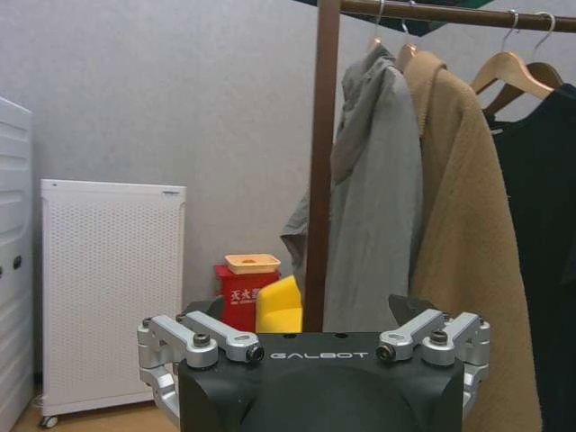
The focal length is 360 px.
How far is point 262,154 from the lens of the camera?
210.6 centimetres

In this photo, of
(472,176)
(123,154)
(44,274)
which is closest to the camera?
(472,176)

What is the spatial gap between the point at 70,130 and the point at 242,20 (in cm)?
108.2

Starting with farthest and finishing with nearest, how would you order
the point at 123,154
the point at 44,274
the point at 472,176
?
the point at 123,154 → the point at 44,274 → the point at 472,176

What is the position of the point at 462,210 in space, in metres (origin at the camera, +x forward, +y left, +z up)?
(0.410, -0.200, 0.013)

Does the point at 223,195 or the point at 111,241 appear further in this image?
the point at 223,195

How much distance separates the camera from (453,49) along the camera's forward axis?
82.51 inches

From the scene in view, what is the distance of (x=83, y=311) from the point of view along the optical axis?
4.816 ft

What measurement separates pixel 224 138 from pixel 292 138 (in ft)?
1.360

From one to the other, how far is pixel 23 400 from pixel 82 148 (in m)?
1.164

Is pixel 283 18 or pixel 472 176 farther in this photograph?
pixel 283 18

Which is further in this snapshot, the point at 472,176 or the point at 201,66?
the point at 201,66

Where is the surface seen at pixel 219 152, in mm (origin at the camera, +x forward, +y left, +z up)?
(2013, 402, 391)

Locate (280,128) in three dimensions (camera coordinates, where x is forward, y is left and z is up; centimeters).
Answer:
(212.6, 5.7, 55.9)

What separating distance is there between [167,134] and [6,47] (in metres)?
0.765

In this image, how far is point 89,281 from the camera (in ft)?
4.798

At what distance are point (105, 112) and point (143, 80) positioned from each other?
0.254m

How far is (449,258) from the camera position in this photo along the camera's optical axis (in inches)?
16.37

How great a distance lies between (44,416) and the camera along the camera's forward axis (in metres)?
1.471

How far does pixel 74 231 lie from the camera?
1416mm

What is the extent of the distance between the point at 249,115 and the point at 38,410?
176.3 centimetres

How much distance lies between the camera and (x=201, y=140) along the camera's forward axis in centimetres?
196.7

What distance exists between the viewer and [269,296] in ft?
6.104
